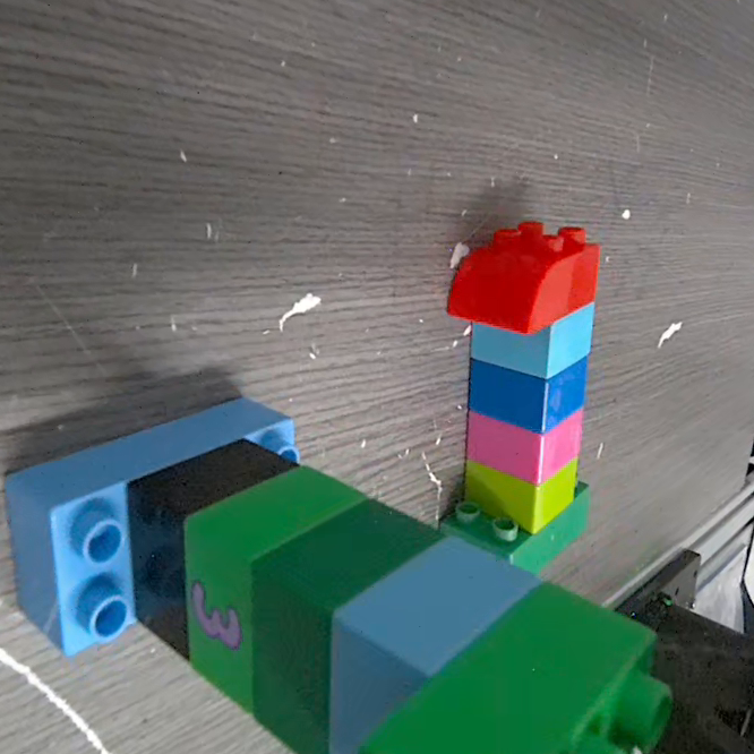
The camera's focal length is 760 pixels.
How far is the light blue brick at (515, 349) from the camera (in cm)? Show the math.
Physical span ≈ 4.1 cm
Edge pixels: (472, 358), (592, 336)
Span in pixels = √((592 - 472)² + (358 - 336)²) = 122 px
Distance = focal length × physical span / span in pixels = 760 × 4.1 / 122 = 25.5 cm
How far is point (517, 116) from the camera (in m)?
0.26
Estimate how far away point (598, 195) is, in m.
0.32
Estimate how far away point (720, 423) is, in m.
0.57
